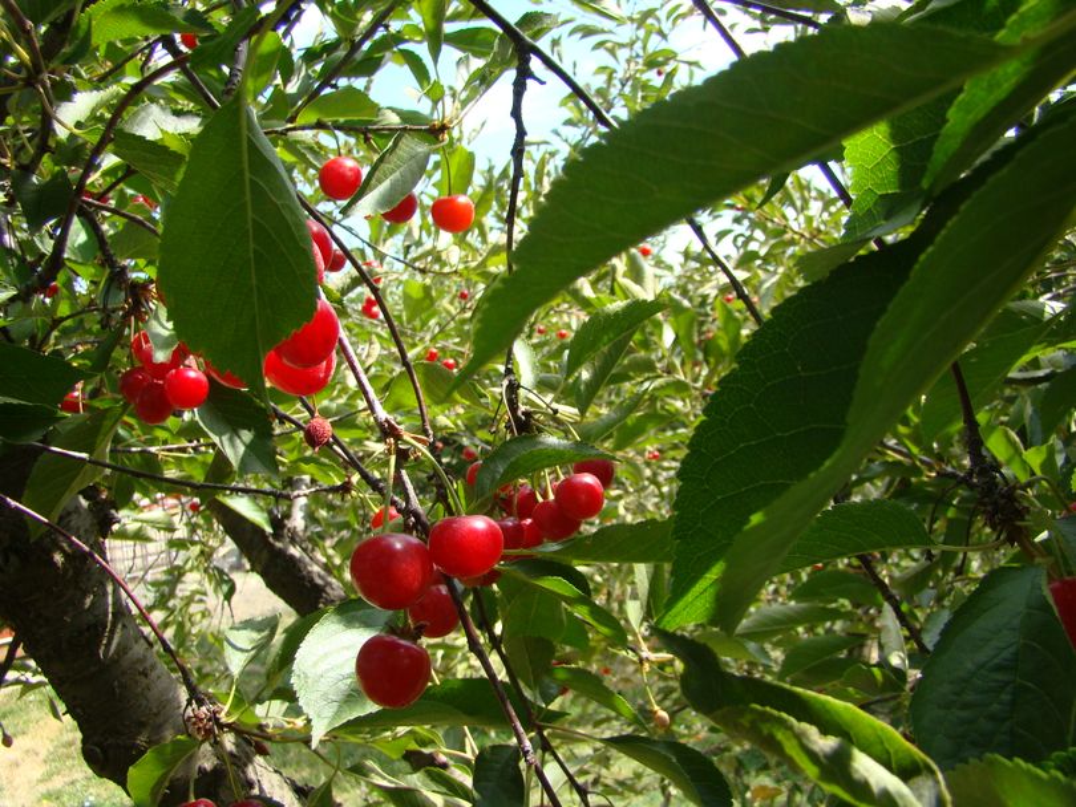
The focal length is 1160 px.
Question: What is the distance between the camera and the surface at [668, 159]? No need to be exact. Write numbers in words.
Answer: Seventeen centimetres

Question: Which of the red cherry at [391, 570] and the green leaf at [717, 149] is at the front, depth-wise?
Answer: The green leaf

Question: Give the depth of the surface at [788, 96] relative to the camera. No need to be exact. Write numbers in words.
Answer: Seventeen centimetres

